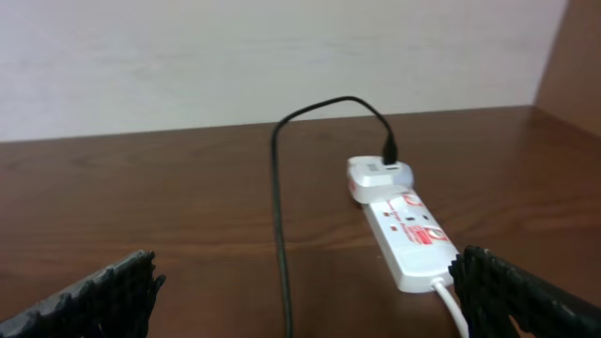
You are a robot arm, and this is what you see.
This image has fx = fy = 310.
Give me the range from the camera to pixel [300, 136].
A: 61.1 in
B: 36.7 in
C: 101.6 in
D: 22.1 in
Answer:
D
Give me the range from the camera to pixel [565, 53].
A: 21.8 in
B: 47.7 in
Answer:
A
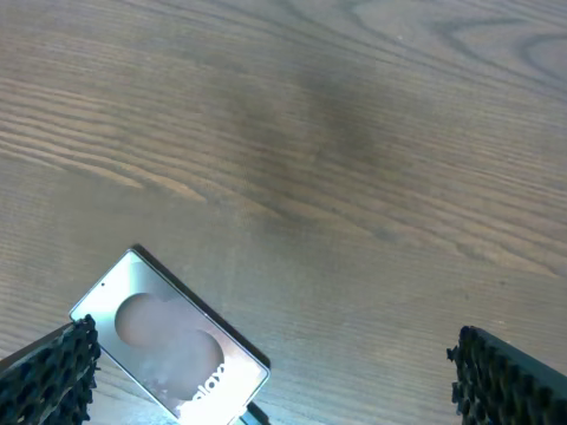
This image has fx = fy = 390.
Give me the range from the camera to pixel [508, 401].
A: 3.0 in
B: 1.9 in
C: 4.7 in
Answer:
A
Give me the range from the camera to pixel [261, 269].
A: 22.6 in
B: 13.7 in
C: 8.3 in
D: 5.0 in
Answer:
B
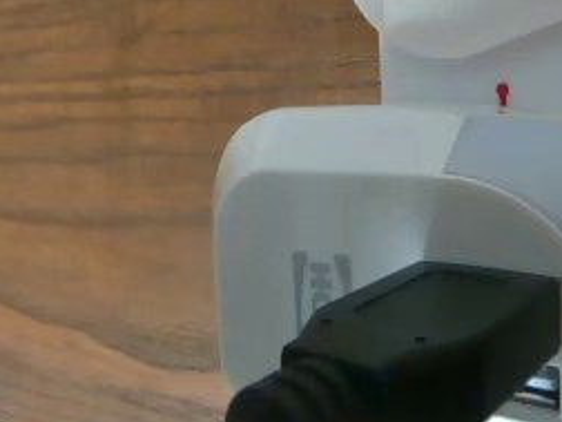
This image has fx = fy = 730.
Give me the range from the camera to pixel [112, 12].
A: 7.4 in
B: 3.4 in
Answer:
A
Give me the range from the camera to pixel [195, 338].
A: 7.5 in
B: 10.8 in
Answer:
A
